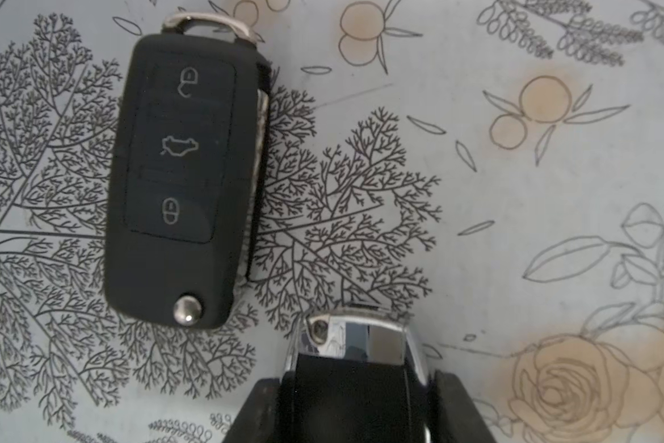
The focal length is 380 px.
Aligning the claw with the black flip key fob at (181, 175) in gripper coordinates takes 0.038 m to the left and 0.050 m up.
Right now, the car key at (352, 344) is 0.018 m from the gripper tips.
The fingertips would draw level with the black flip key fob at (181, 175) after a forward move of 0.013 m.
